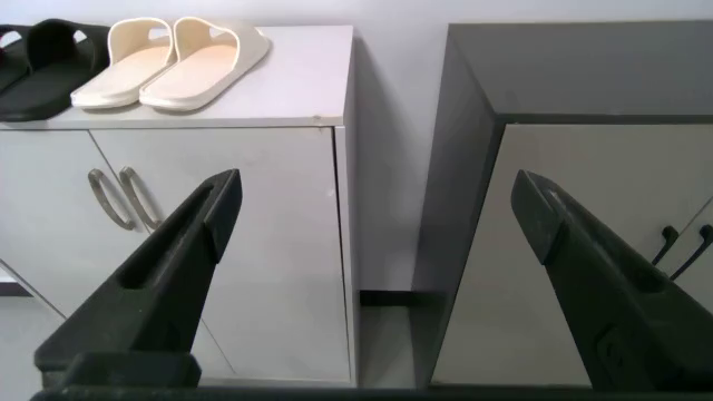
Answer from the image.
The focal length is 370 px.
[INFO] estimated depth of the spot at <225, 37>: 472 millimeters.
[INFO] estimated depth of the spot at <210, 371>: 808 millimeters.
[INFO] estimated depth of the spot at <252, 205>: 434 millimeters.
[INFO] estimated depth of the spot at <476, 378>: 737 millimeters.
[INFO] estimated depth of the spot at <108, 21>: 525 millimeters.
